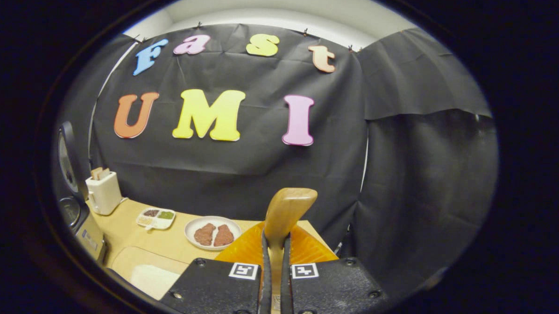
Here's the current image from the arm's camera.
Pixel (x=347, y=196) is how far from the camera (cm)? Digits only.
81.4
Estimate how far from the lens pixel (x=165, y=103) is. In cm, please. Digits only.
58.2
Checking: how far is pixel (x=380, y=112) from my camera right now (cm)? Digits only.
68.5
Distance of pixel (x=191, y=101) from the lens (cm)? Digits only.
63.4
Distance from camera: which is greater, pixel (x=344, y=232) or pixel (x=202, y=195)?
pixel (x=344, y=232)
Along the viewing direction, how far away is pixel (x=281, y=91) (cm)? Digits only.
75.1
